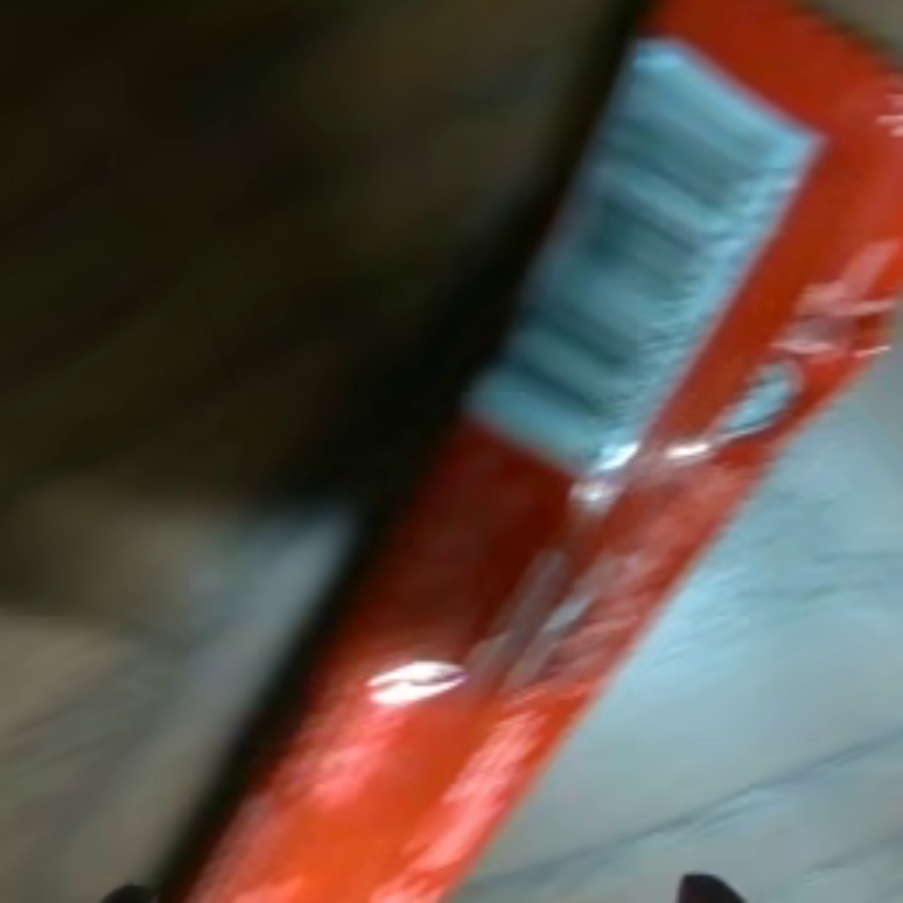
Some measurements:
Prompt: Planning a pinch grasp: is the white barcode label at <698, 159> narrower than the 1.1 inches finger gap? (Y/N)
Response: Y

